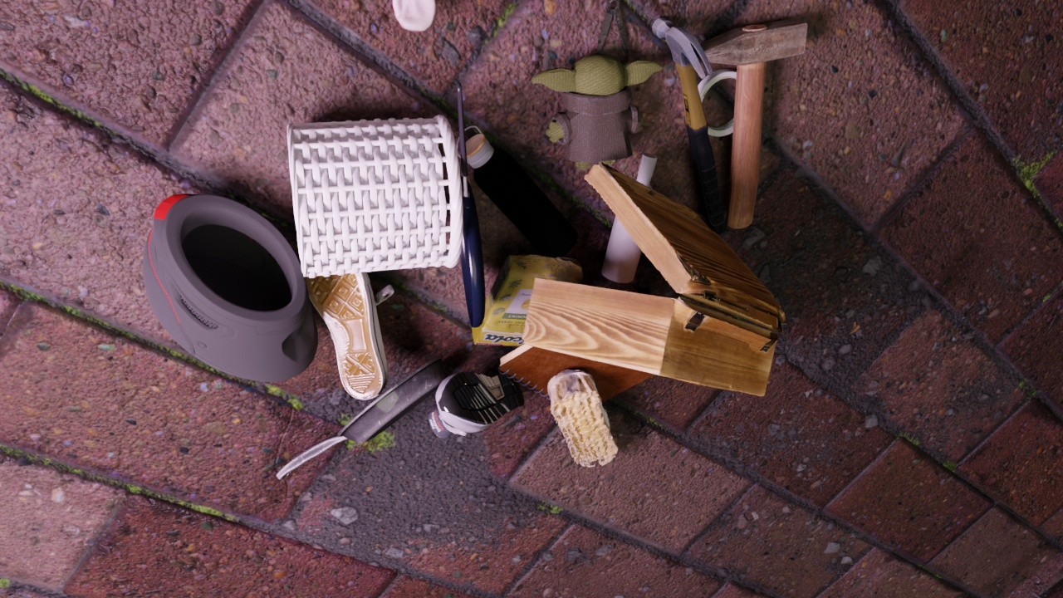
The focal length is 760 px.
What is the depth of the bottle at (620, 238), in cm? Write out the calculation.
Opposite edges: (646, 155), (616, 283)
True size parallel to the image plane ≈ 19.6 cm
Apparent size = √((646 − 616)² + (283 − 155)²) = 131 px
Distance from the camera = focal length × true size ÷ apparent size = 760 × 19.6 ÷ 131 = 113.7 cm
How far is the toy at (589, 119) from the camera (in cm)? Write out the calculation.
Opposite edges: (533, 76), (652, 75)
True size parallel to the image plane ≈ 16.0 cm
Apparent size = √((652 − 533)² + (76 − 75)²) = 119 px
Distance from the camera = focal length × true size ÷ apparent size = 760 × 16.0 ÷ 119 = 102.2 cm
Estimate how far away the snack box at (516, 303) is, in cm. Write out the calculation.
Opposite edges: (560, 257), (475, 345)
True size parallel to the image plane ≈ 18.1 cm
Apparent size = √((560 − 475)² + (345 − 257)²) = 122 px
Distance from the camera = focal length × true size ÷ apparent size = 760 × 18.1 ÷ 122 = 112.8 cm
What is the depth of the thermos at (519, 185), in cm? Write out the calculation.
Opposite edges: (465, 130), (573, 248)
True size parallel to the image plane ≈ 22.1 cm
Apparent size = √((573 − 465)² + (248 − 130)²) = 160 px
Distance from the camera = focal length × true size ÷ apparent size = 760 × 22.1 ÷ 160 = 105.0 cm
